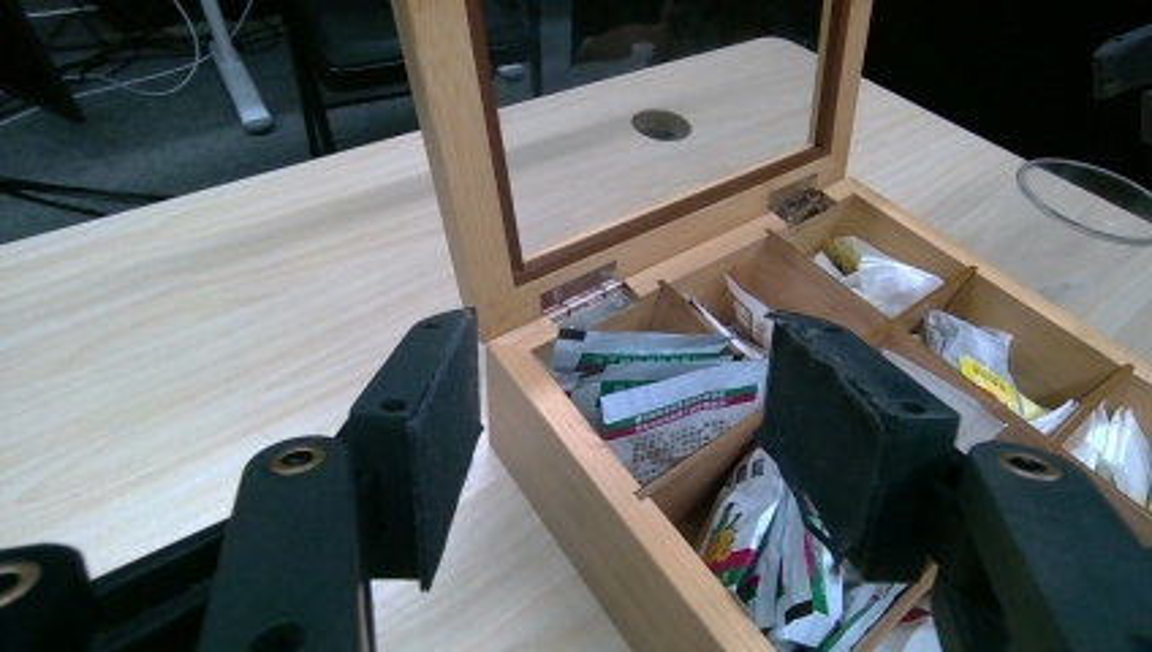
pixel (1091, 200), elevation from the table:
8.2cm
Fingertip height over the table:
15.7cm
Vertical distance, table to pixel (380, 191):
0.0cm
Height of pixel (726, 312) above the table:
4.4cm
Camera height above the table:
24.6cm
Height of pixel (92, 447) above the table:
0.0cm
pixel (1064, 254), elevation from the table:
7.7cm
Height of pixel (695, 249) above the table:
7.3cm
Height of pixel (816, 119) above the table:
10.3cm
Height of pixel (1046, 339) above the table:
6.4cm
